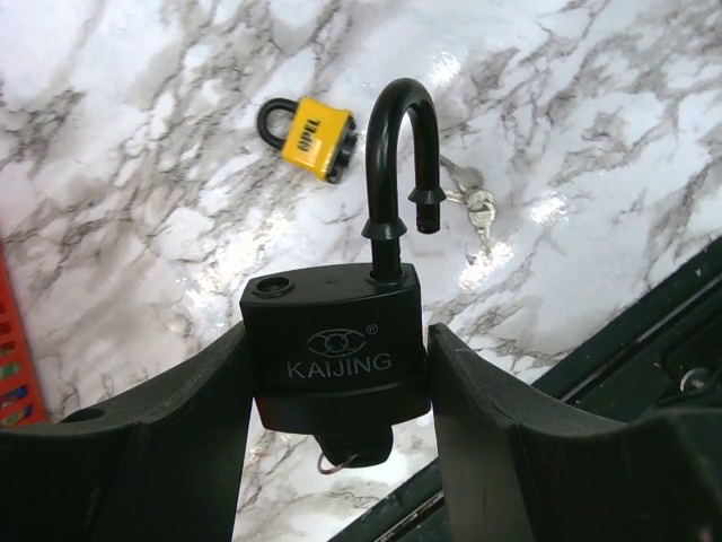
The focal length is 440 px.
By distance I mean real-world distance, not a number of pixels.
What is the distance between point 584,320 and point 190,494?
328 millimetres

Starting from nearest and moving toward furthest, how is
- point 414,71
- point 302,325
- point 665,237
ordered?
point 302,325 < point 414,71 < point 665,237

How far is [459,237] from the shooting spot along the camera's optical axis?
0.33m

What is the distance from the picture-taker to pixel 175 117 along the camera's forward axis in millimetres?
312

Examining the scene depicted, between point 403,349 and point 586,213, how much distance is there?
0.863 feet

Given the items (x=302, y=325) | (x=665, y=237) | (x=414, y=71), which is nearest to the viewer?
(x=302, y=325)

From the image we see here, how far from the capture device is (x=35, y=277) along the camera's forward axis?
323mm

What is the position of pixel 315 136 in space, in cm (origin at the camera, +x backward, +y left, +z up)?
(-29.0, 3.2, 9.2)

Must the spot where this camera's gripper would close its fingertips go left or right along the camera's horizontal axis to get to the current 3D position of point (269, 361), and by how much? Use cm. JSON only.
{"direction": "left", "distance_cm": 2.2}

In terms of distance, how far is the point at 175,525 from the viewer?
3.10 inches

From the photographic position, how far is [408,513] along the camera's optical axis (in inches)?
14.17

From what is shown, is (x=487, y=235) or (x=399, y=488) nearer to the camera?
(x=487, y=235)

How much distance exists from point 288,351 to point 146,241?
0.24 metres

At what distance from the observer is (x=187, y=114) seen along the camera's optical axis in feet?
1.02

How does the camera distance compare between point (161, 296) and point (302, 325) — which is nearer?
point (302, 325)

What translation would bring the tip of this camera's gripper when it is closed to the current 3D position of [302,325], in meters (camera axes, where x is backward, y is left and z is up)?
(0.024, 0.011, 0.005)

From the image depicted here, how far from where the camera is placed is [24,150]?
0.31 meters

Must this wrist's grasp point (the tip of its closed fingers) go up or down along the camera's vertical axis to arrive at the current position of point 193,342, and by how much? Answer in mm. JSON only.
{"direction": "down", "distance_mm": 31}

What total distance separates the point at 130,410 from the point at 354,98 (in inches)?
11.15

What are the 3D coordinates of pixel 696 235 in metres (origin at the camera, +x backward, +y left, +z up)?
(-0.335, -0.255, 0.031)

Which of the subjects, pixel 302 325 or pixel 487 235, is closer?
pixel 302 325

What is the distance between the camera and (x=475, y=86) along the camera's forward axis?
316 mm

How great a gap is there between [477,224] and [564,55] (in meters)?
0.14

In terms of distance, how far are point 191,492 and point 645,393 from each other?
1.225 ft

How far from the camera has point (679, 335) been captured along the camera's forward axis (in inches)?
13.56

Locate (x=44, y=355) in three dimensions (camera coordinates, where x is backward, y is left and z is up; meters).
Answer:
(-0.330, 0.242, -0.059)

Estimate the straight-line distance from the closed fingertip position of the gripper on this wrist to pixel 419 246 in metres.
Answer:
0.19
